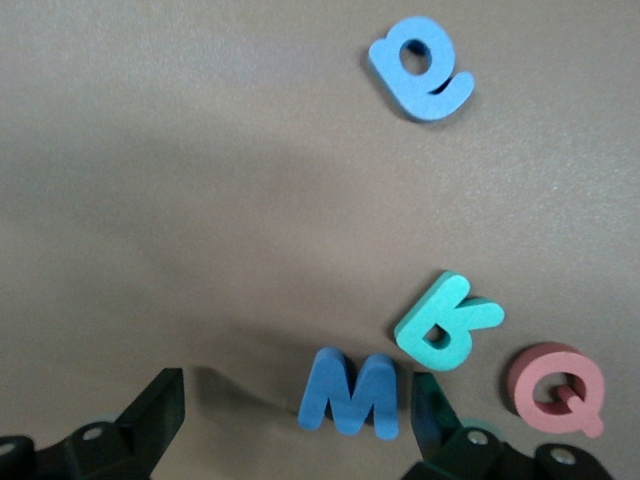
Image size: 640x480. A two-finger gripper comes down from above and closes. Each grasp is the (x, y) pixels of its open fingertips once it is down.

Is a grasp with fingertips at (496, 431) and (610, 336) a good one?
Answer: Yes

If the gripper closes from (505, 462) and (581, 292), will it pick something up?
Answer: Yes

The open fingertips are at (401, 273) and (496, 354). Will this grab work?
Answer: Yes

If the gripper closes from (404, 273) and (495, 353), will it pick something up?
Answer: Yes

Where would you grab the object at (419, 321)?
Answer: [[393, 281], [492, 359]]

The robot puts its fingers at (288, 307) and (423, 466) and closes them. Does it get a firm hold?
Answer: Yes

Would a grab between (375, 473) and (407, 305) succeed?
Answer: No

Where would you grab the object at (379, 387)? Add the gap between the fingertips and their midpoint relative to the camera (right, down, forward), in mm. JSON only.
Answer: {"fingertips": [[348, 461], [354, 308]], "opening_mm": 64, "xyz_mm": [11, 55, 148]}

